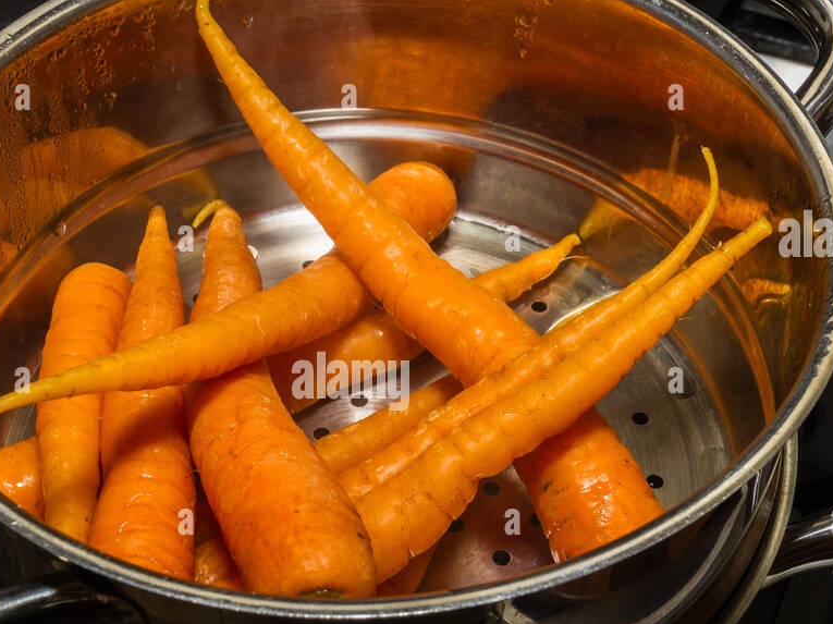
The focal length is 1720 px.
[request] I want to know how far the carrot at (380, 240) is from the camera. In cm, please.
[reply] 46.6 cm.
